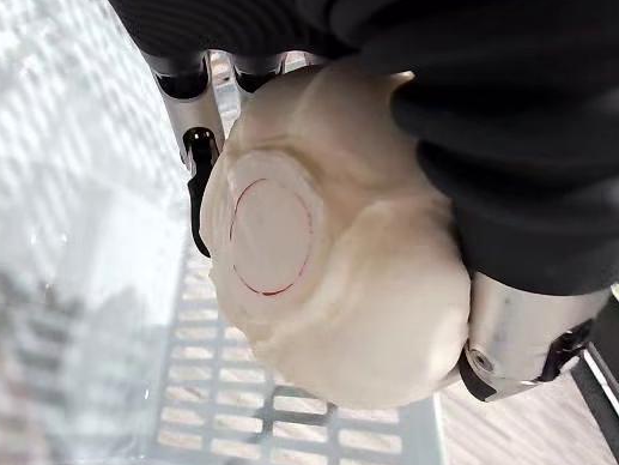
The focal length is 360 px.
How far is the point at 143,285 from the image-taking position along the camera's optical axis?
0.284 metres

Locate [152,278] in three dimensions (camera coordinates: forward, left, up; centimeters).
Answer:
(29.3, 12.8, -3.8)

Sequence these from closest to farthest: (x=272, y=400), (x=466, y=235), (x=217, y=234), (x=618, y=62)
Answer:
(x=618, y=62) → (x=466, y=235) → (x=217, y=234) → (x=272, y=400)

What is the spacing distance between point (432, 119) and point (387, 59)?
0.037 ft

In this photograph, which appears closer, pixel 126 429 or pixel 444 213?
pixel 444 213

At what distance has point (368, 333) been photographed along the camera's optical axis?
78 millimetres

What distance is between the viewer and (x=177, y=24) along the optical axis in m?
0.082

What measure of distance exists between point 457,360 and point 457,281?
0.97 inches

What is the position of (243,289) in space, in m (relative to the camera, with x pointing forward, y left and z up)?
(0.091, 0.017, -0.015)

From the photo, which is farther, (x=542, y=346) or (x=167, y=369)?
(x=167, y=369)

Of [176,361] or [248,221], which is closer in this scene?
[248,221]

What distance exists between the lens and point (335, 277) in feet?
0.248

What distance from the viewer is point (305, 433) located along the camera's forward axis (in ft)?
0.722

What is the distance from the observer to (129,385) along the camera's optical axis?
25.6 cm

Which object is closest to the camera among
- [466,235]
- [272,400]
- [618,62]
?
[618,62]

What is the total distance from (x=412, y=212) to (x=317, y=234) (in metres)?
0.020

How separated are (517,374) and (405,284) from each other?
0.036 m

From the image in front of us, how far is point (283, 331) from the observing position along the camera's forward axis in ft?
0.279

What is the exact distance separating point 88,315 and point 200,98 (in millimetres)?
193

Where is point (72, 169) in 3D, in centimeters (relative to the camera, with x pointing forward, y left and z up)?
(25.3, 16.4, 4.3)

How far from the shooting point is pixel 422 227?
7.3 centimetres

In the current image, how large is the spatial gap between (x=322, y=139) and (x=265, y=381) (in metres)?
0.212

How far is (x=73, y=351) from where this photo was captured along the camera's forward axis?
0.229 meters
